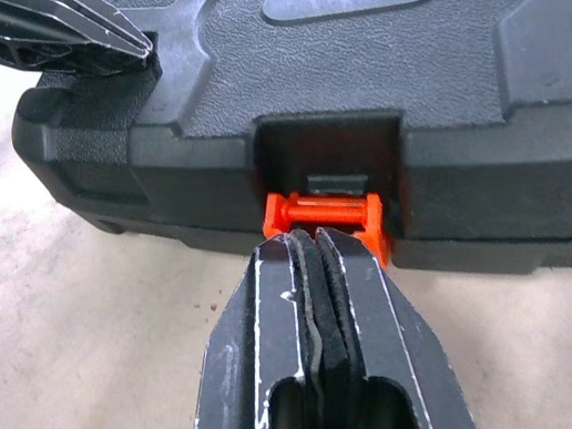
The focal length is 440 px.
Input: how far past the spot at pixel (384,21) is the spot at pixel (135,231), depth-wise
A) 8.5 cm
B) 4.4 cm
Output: B)
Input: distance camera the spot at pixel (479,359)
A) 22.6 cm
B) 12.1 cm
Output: B)
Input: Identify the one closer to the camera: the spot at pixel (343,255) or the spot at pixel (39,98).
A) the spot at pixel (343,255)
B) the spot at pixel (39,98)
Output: A)
